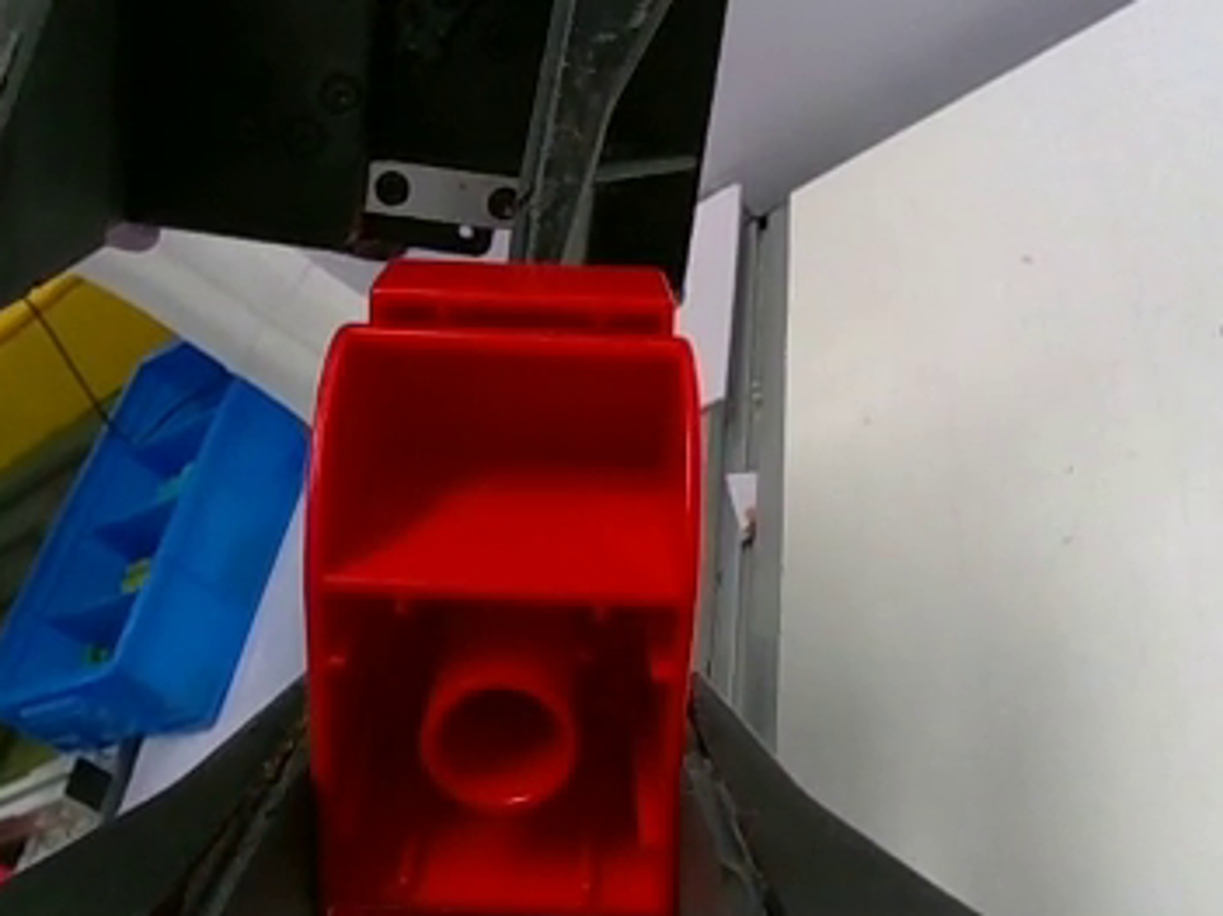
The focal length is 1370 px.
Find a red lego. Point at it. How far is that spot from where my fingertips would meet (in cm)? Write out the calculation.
Where the fingertips would meet: at (511, 695), depth ≈ 14.9 cm
Red lego: at (503, 520), depth ≈ 11.5 cm
Ahead = object depth − fingertip depth = 11.5 − 14.9 = -3.4 cm
Right of the fingertips ≈ 0.1 cm
Down from the fingertips ≈ -1.8 cm
Straight-line distance = √(ahead² + right² + down²) = √((-3.4)² + 0.1² + (-1.8)²) = 3.8 cm
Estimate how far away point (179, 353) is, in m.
1.11
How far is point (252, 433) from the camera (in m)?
1.00
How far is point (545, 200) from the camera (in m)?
0.17
